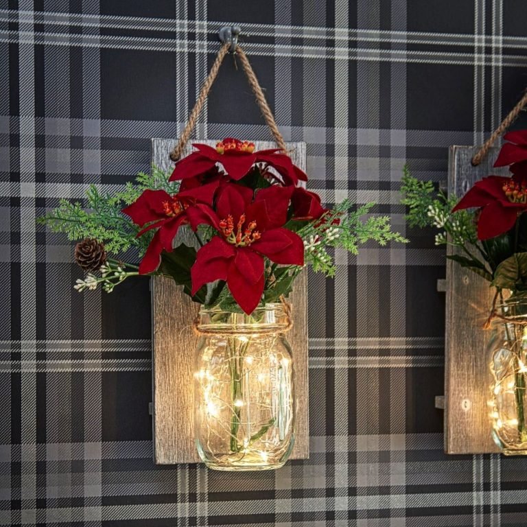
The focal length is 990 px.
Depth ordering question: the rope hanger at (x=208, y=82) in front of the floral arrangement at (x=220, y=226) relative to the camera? No.
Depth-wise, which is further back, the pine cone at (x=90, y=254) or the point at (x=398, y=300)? The point at (x=398, y=300).
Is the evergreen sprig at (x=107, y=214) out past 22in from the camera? Yes.
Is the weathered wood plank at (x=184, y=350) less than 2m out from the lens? Yes.
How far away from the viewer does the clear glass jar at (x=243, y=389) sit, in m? 0.782m.
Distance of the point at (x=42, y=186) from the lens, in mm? 854mm.
